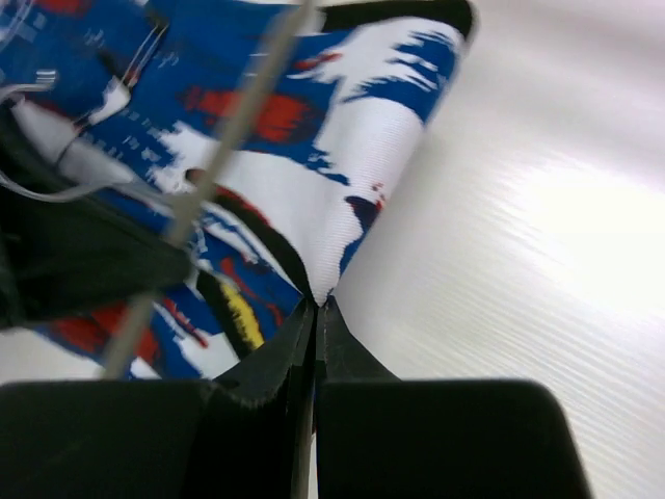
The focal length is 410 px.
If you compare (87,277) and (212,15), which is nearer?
(87,277)

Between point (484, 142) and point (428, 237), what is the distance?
6.0 cm

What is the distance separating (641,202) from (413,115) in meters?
0.130

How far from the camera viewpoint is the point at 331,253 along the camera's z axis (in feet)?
0.489

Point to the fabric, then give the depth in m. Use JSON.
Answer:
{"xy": [343, 176], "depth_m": 0.164}

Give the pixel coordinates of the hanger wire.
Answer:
[224,147]

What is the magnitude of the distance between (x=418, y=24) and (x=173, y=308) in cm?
18.6

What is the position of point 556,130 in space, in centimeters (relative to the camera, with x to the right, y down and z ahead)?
(11.7, -6.4, 21.5)

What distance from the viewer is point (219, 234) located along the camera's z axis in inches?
8.24

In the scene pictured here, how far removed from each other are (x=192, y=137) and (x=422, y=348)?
0.178m

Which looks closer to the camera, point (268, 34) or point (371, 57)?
point (371, 57)

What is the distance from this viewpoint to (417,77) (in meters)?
0.167

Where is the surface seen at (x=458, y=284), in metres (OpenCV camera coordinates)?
(0.067, 0.017, 0.223)

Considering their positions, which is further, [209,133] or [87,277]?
[209,133]

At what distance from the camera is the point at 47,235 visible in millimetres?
184

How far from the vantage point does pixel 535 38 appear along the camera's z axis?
22.2 centimetres

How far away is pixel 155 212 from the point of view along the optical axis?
23.5cm

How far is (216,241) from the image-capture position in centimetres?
21.4

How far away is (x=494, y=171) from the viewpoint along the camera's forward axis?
0.223 meters
